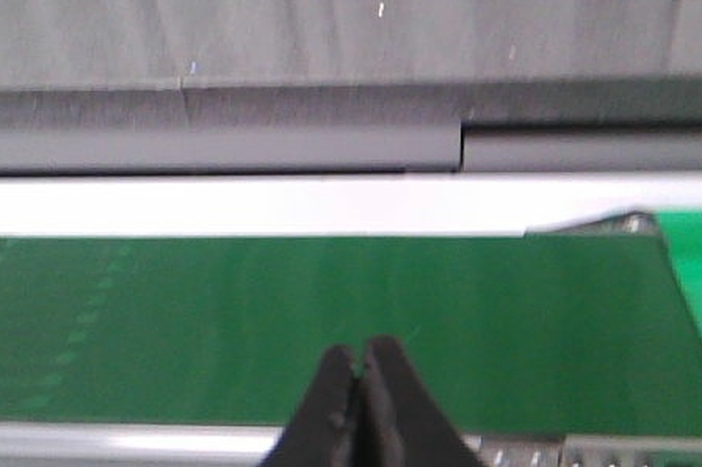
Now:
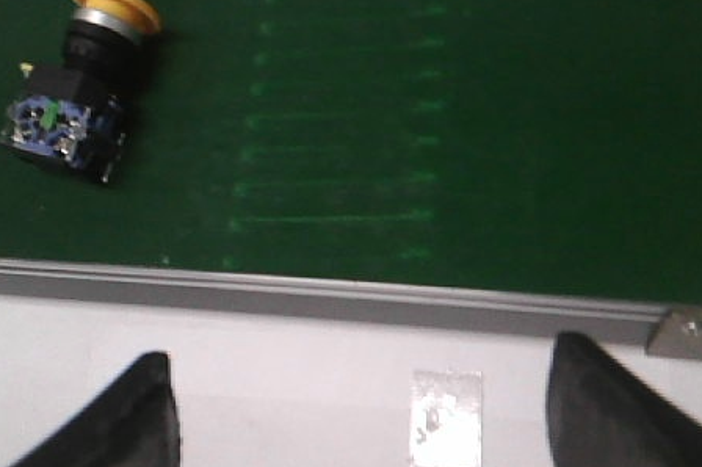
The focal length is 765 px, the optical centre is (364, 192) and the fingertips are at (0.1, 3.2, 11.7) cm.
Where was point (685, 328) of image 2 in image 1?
[496, 458]
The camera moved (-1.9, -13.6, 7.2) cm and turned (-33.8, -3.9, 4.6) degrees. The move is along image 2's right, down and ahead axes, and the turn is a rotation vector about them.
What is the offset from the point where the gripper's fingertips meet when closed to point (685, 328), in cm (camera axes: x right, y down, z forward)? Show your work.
Match in image 1: (496, 458)
Lens distortion: small
Corrected for the turn = (496, 458) rotated by (33.8, 3.9, -4.6) degrees = (551, -21)
Disparity in y = -21 − 328 = -349 px
Pixels from centre = -21 − 192 = -213 px
Depth = (focal length × move down − pixels from centre × move ahead) / disparity = (765 × (-13.6) − (-213) × 7.2) / (-349) = (-10404 − (-1533.6)) / (-349) = -8870.4 / (-349) = 25.4 cm
Right of the camera = (x − centre x) × depth / focal length = (685 − 364) × 25.4 / 765 = 10.7 cm
Down from the camera = (y − centre y) × depth / focal length = (328 − 192) × 25.4 / 765 = 4.5 cm
Offset = (right, down, depth) − fingertips = (10.7, 4.5, 25.4) − (0.1, 3.2, 11.7) = (10.6, 1.3, 13.7) cm
Between the fingers? no
